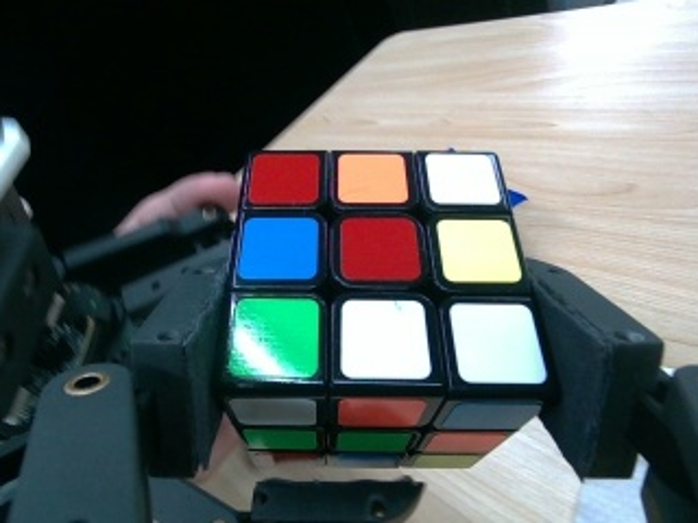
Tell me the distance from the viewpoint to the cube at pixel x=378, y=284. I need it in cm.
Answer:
8.9 cm
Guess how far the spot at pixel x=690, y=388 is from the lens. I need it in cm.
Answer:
6.4 cm
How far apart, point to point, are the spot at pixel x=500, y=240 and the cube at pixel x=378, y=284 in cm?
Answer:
2.7 cm
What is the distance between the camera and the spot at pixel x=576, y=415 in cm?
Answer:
7.7 cm
